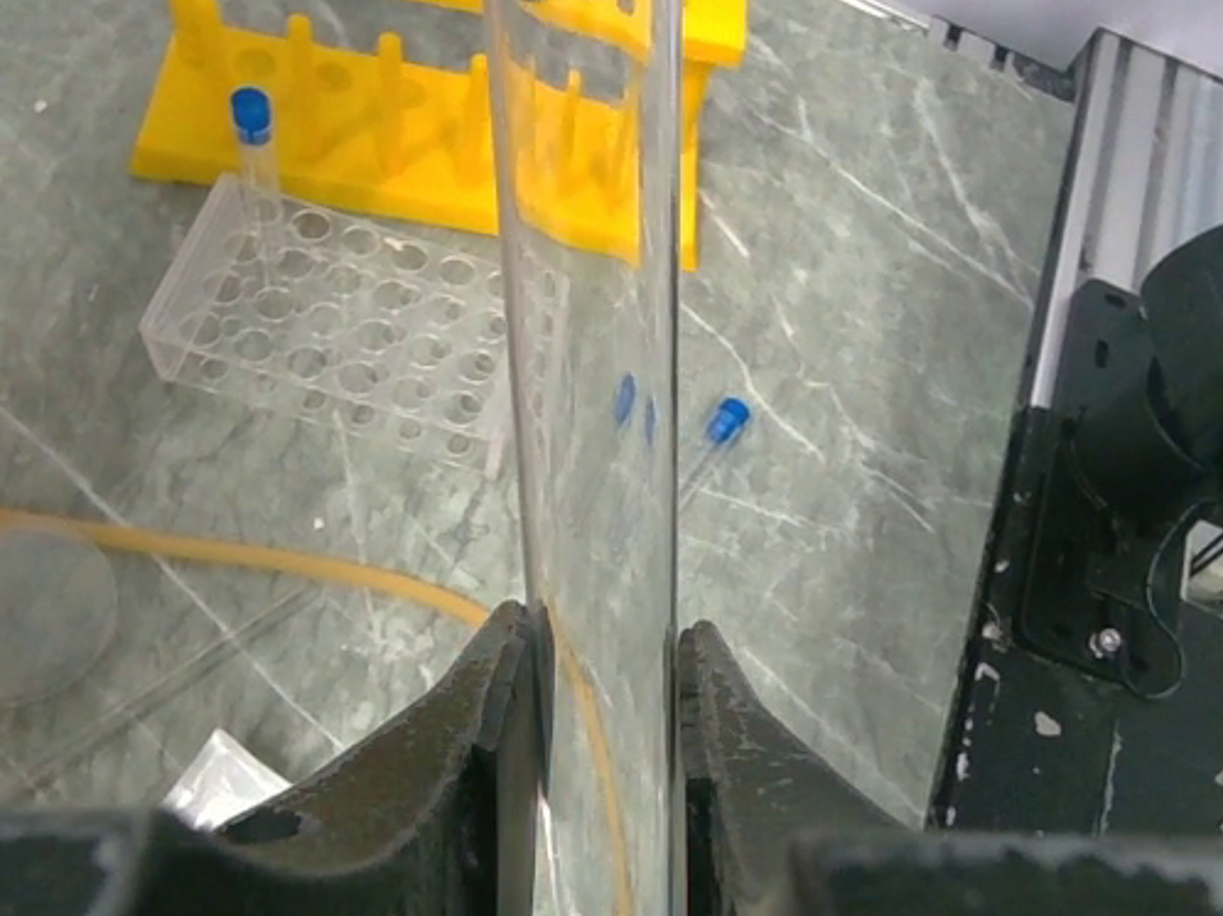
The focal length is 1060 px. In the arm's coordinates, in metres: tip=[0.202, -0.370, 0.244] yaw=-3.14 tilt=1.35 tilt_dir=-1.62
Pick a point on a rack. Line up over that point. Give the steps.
Rack: pixel (364, 126)
Going straight down, the gripper lands at: (494, 865)
Error right in the picture ≈ -0.081 m
Error up in the picture ≈ 0.293 m
Picture right, in the arm's axes = (cos(yaw), sin(yaw)) = (cos(-3.14), sin(-3.14)) = (-1.000, -0.002)
Picture up, in the arm's axes = (-sin(yaw), cos(yaw)) = (0.002, -1.000)
Move = error right · picture right + error up · picture up = -0.081 · (-1.000, -0.002) + 0.293 · (0.002, -1.000) = (0.082, -0.293) m
Target = tip + move = (0.202, -0.370) + (0.082, -0.293) = (0.284, -0.663) m
Length of the move = √(0.082² + (-0.293)²) = 0.304 m
Lined up before moving (within 0.02 m)? 0.304 ≥ 0.02, so no
